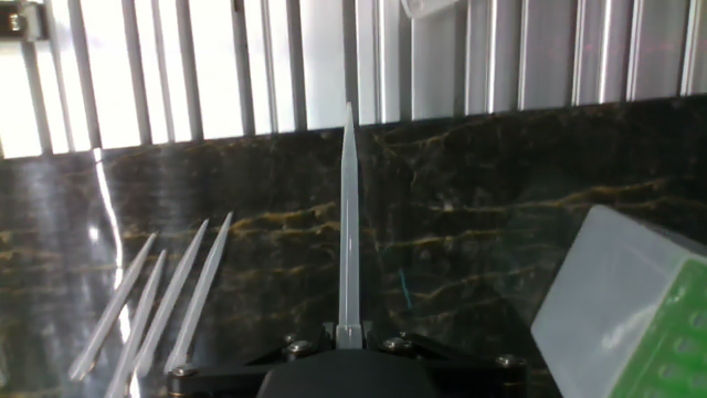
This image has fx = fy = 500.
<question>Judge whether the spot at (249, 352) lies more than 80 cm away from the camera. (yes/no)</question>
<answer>no</answer>
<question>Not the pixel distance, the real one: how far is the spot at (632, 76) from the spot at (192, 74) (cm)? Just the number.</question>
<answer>32.2</answer>
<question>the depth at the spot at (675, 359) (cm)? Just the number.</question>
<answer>26.7</answer>
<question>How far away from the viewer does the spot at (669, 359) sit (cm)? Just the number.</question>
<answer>26.7</answer>
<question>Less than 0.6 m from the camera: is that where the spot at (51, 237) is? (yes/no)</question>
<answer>yes</answer>
